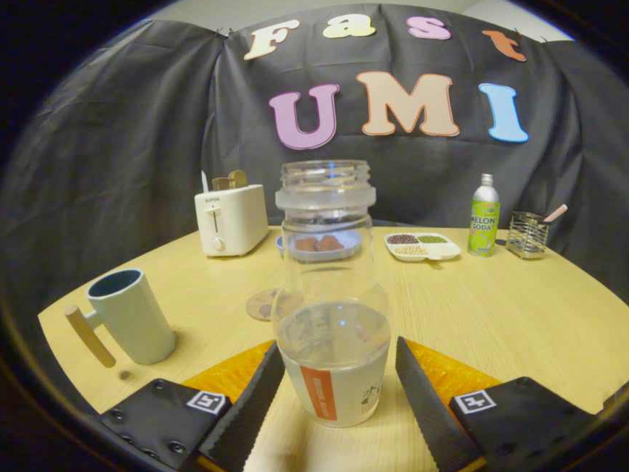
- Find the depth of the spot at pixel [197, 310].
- 0.302 m
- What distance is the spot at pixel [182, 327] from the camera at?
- 0.257 m
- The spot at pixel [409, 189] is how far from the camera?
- 0.766 m
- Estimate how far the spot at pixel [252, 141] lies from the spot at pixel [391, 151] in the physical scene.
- 0.585 m
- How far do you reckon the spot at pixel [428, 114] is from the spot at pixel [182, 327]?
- 0.911 m
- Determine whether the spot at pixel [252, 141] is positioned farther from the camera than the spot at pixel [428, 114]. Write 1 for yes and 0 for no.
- 1
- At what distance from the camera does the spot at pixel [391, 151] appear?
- 0.742 m
